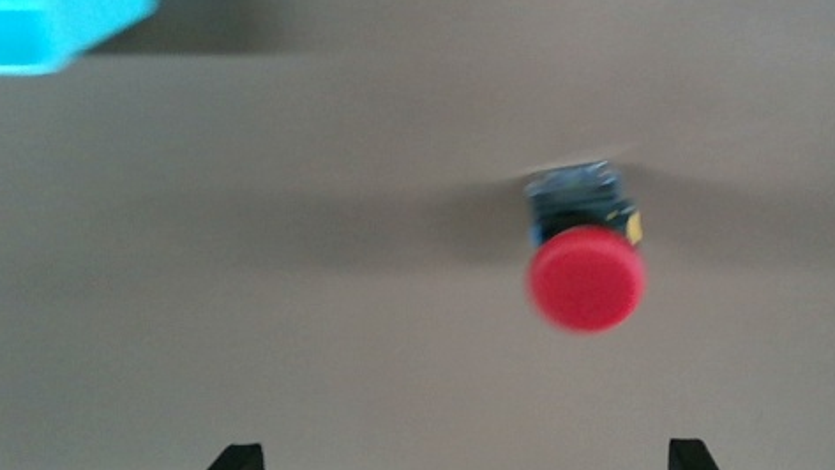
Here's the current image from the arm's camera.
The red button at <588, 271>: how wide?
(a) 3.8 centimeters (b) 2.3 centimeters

a

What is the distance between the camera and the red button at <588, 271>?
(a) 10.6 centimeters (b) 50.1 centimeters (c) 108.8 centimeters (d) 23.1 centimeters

d

